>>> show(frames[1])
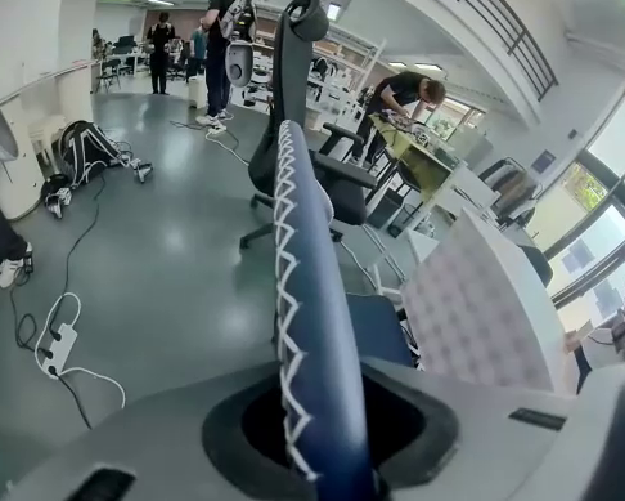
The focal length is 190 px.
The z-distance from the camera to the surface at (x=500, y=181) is 258cm.
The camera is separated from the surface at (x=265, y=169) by 75cm.
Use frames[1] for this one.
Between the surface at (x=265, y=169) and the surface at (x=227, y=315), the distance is 64cm.
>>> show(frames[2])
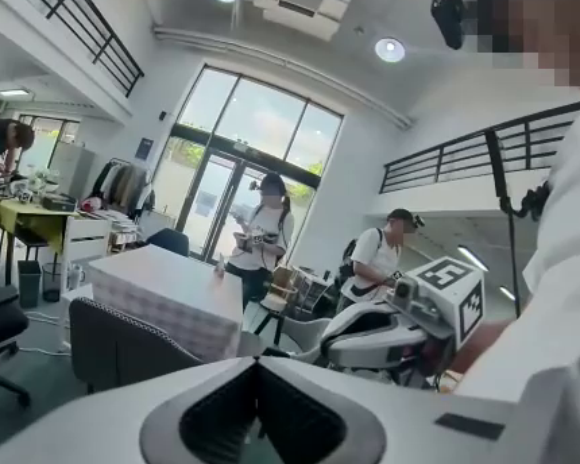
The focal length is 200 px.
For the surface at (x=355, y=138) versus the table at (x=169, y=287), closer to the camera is the table at (x=169, y=287).
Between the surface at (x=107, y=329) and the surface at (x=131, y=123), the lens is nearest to the surface at (x=107, y=329).
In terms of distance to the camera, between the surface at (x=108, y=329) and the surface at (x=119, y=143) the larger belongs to the surface at (x=119, y=143).
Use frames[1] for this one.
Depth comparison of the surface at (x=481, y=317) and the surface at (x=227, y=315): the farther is the surface at (x=227, y=315).
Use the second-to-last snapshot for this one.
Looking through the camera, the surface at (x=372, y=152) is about 250cm away.
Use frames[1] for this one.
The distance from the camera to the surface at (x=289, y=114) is 64cm.
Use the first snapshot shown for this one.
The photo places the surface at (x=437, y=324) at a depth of 52cm.
